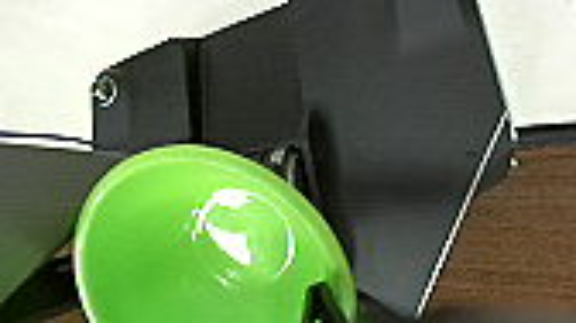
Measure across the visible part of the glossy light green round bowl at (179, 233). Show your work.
Physical span ~ 11.0 cm
Opposite edges: (77, 233), (334, 233)
Span in the image = 334 - 77 = 257 px
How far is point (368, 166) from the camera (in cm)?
37.8
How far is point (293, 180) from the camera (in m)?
0.330
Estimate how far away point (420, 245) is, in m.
0.346
